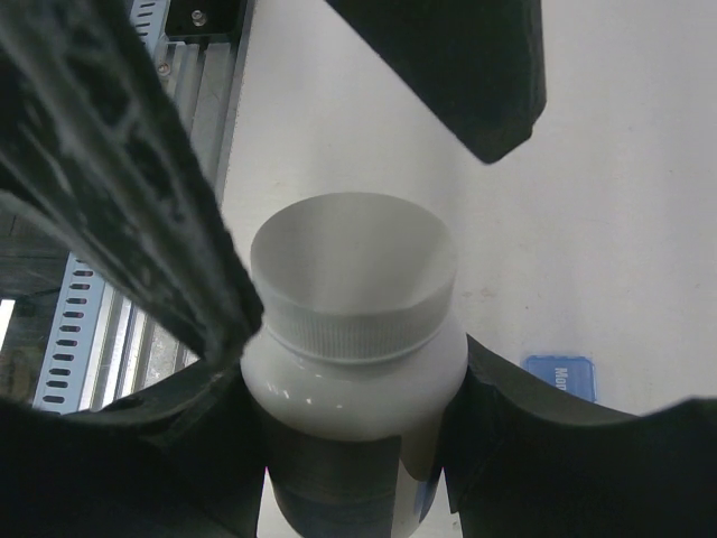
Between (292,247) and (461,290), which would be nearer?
(292,247)

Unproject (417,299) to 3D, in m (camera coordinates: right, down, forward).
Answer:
(0.010, 0.005, 0.077)

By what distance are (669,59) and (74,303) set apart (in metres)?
0.494

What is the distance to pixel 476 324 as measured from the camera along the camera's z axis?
0.294 meters

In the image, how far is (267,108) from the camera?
0.361 metres

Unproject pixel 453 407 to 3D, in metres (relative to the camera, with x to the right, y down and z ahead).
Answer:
(0.021, 0.030, 0.098)

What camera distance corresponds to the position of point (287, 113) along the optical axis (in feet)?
1.170

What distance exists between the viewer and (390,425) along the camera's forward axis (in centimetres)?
8.8

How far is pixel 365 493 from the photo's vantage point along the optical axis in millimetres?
102

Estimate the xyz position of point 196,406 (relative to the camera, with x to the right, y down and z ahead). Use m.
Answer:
(-0.031, 0.025, 0.082)

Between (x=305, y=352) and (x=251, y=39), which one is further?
(x=251, y=39)

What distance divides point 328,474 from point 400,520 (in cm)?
3.4

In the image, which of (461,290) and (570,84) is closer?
(461,290)

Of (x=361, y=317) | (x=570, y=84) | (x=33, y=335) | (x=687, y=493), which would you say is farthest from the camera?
(x=33, y=335)

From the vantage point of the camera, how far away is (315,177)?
0.338 metres

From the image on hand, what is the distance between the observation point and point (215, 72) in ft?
1.248

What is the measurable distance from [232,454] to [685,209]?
0.332m

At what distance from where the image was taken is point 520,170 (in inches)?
12.50

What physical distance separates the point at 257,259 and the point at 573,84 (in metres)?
0.335

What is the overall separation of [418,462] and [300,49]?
36.4 centimetres

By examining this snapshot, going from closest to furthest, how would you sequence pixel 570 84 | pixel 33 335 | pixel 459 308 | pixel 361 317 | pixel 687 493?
1. pixel 687 493
2. pixel 361 317
3. pixel 459 308
4. pixel 570 84
5. pixel 33 335

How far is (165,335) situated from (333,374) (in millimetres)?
278

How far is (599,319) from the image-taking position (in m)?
0.284
